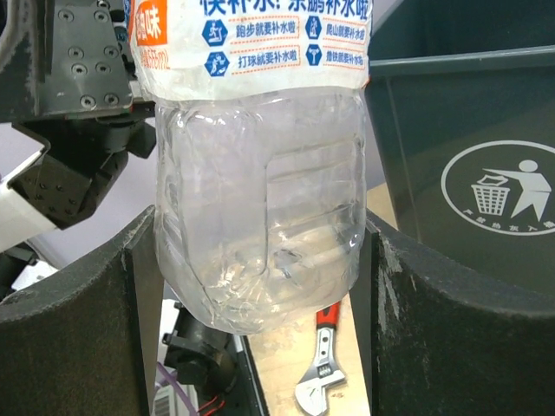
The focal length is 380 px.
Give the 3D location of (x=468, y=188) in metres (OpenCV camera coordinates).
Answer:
(0.175, -0.018, 0.359)

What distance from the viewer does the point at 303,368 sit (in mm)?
559

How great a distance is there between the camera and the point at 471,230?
38.6 centimetres

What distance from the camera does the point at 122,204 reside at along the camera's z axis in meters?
0.623

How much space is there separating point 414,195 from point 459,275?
1.027 ft

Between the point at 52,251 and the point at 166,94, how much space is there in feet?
2.076

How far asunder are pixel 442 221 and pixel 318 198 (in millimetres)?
300

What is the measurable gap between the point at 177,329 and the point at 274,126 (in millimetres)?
448

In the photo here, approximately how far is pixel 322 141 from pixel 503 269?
34.9 centimetres

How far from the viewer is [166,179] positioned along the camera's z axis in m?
0.128

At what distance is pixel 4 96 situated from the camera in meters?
0.153

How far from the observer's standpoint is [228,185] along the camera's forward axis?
0.407 feet

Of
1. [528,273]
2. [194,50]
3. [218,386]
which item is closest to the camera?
[194,50]

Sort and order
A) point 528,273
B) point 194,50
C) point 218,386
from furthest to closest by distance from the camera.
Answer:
point 218,386, point 528,273, point 194,50

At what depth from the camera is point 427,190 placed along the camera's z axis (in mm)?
379

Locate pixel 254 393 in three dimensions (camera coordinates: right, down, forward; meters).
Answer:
(-0.033, 0.263, 0.525)

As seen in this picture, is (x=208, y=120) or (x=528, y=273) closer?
(x=208, y=120)

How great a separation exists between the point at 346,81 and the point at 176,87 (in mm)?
58

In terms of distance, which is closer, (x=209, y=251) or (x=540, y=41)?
(x=209, y=251)

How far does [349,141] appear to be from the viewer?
0.138 m

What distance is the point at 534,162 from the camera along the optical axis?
317mm

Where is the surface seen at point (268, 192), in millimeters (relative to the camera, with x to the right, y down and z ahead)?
(-3, -5, 128)

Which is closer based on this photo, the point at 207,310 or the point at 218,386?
the point at 207,310
